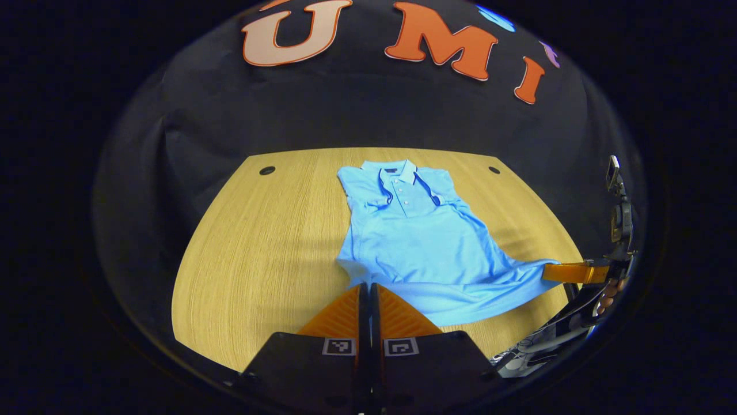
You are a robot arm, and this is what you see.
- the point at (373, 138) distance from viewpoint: 24 inches.
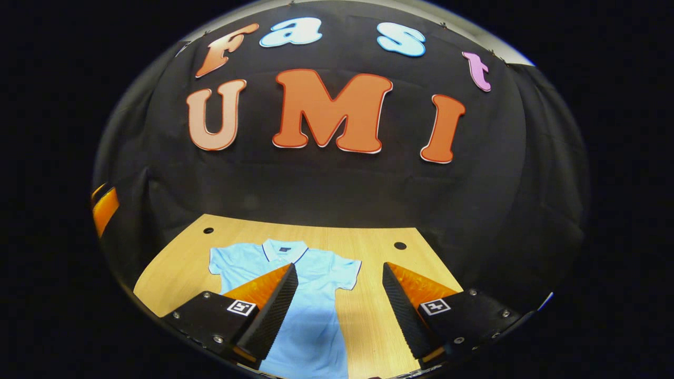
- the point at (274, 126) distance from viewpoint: 18 inches.
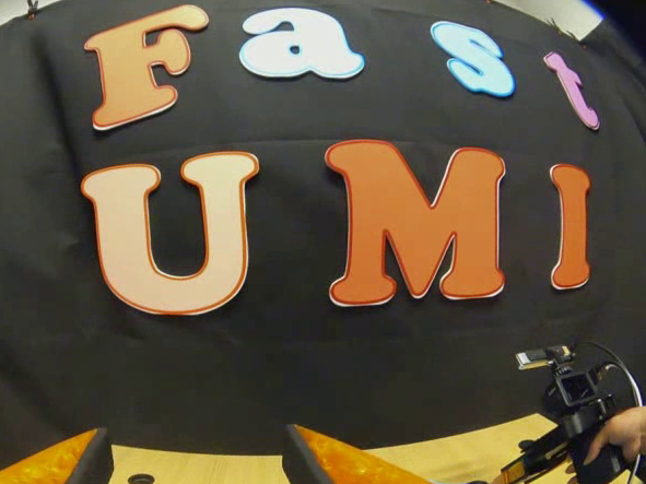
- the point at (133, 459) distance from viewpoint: 21 inches.
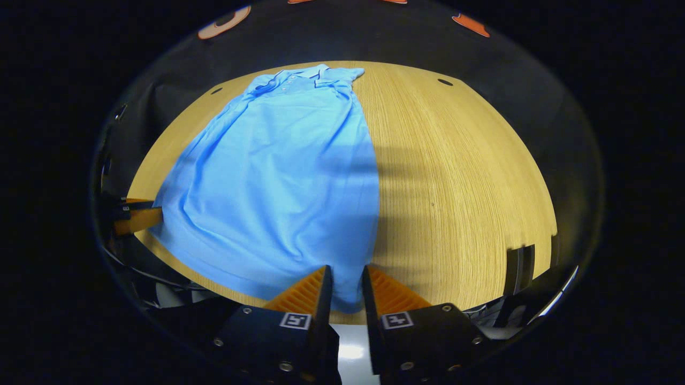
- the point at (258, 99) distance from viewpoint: 10 inches.
